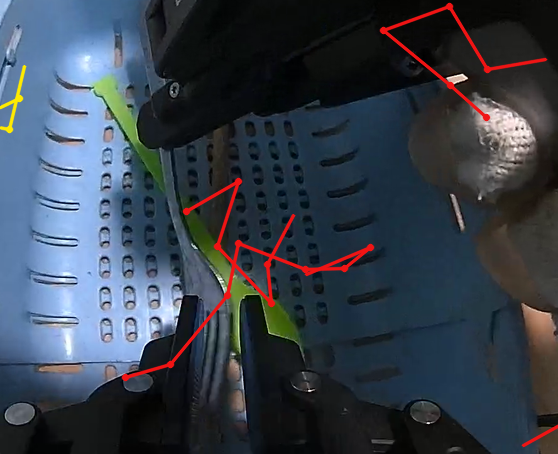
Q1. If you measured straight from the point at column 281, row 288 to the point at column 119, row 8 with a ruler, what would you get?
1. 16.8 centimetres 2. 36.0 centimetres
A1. 1.

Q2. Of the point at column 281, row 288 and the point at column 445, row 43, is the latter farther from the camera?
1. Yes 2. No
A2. 2.

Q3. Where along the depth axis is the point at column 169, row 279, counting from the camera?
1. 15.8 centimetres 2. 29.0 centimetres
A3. 1.

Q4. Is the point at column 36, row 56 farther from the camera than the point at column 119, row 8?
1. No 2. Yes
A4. 1.

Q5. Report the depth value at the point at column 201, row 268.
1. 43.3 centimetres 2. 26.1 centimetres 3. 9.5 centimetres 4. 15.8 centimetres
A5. 4.

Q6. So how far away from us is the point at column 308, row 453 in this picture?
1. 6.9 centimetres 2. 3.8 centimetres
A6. 1.

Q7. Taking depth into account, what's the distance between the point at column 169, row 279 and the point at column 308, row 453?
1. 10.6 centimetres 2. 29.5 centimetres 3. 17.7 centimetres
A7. 1.

